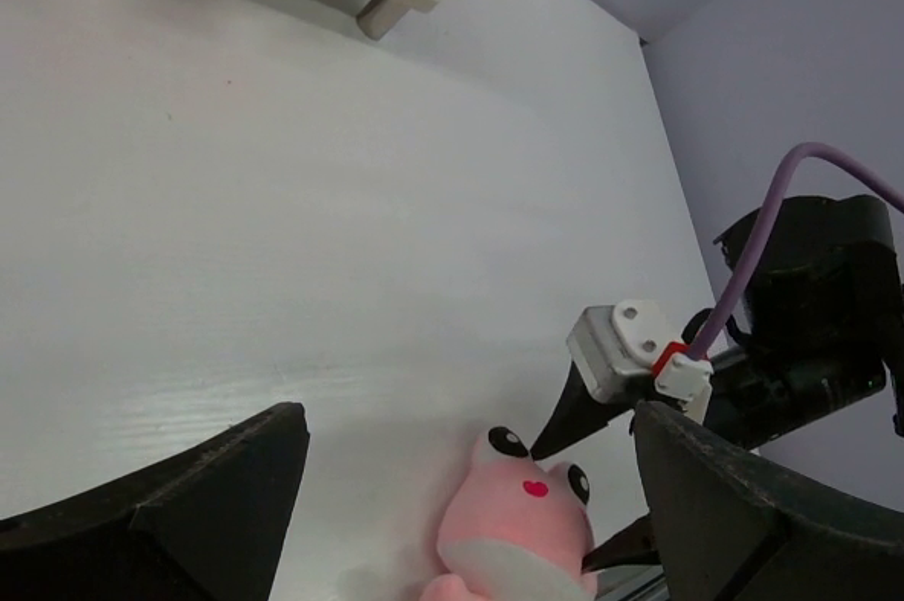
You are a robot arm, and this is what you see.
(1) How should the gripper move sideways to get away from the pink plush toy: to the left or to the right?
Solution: left
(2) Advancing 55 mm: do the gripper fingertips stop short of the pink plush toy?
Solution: no
